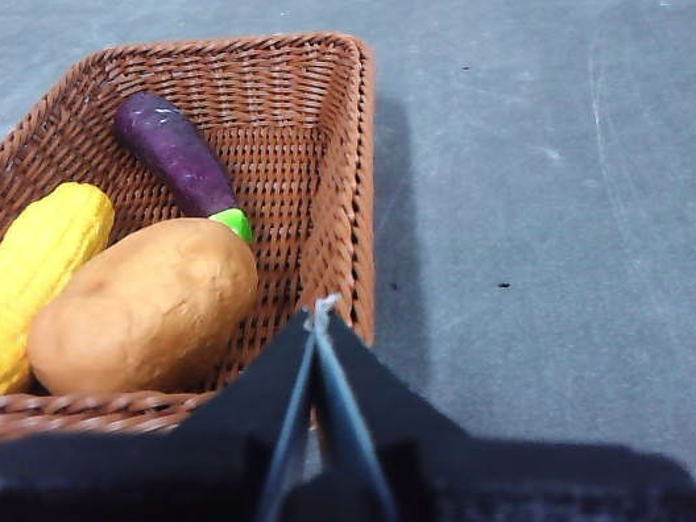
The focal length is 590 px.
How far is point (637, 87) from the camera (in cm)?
42.2
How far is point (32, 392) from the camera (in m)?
0.220
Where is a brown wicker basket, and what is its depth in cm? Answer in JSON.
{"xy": [281, 103], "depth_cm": 39.8}
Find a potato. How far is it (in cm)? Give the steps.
Pixel: (146, 317)
Edge pixels: (44, 307), (253, 302)
Span in the image = sqrt((253 - 44)^2 + (307 - 302)^2) = 209 px
Physical span: about 7.6 cm
Depth = focal length * physical span / span in the image = 590 * 7.6 / 209 = 21.5 cm
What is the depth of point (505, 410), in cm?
23.5
